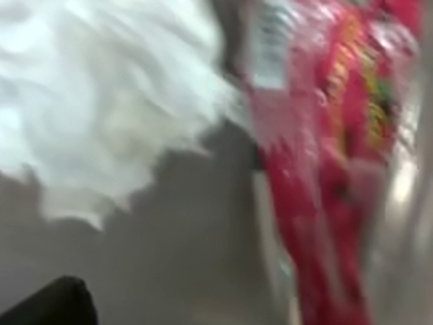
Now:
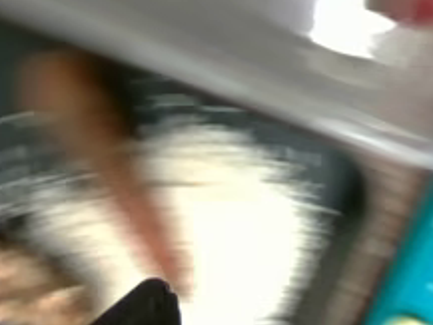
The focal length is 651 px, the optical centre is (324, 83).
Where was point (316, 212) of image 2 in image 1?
out of view
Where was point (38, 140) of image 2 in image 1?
out of view
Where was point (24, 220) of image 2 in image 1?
out of view
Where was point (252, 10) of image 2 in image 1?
out of view
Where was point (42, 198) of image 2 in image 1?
out of view
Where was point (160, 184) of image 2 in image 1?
out of view
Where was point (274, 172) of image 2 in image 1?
out of view
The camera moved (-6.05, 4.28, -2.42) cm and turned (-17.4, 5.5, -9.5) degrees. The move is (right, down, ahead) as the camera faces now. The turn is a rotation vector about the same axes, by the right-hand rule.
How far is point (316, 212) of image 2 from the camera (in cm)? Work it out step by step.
Match in image 1: out of view, so can't triangulate
Depth ≈ 30.3 cm
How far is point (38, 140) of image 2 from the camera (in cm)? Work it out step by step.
Match in image 1: out of view, so can't triangulate
Depth ≈ 28.3 cm
